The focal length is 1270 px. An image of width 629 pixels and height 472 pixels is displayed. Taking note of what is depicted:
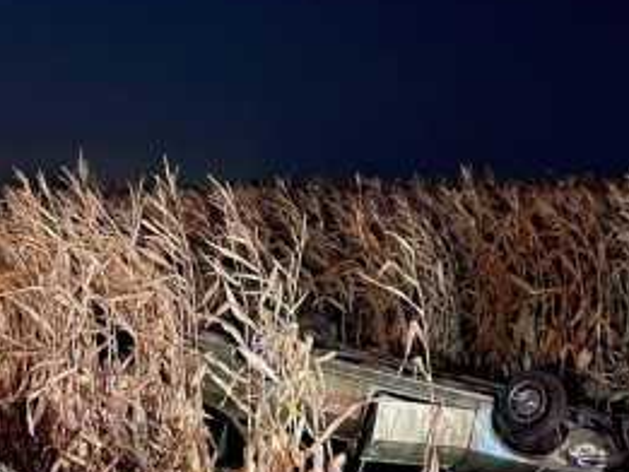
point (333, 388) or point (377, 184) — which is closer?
point (333, 388)

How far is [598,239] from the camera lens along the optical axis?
12.2m

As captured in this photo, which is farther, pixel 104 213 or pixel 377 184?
pixel 377 184

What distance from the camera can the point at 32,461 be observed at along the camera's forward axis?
8004 millimetres

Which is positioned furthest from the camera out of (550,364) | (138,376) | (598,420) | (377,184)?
(377,184)

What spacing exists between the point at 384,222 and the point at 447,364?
6.20 ft

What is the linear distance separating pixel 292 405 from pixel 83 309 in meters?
1.53

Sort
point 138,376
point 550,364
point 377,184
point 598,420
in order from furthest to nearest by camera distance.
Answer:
point 377,184
point 550,364
point 598,420
point 138,376

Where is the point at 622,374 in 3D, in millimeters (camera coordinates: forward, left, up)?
(10502, -2454, -1121)

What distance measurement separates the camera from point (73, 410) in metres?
7.71

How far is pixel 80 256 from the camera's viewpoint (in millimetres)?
7941

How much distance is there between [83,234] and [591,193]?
23.2 ft

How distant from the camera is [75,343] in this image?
7819 mm

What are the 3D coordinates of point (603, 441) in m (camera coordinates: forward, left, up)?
(9.15, -2.02, -1.45)

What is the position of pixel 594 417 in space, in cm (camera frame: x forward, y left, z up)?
(934, -199, -131)

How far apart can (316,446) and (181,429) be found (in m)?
0.91

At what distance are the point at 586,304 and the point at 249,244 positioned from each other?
517 cm

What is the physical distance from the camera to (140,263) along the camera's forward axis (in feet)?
25.2

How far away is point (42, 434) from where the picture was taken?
801cm

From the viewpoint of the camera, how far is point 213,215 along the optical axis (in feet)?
47.9

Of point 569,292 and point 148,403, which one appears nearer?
point 148,403

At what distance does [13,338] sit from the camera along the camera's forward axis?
8118mm

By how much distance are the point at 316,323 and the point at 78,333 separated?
3.20 metres
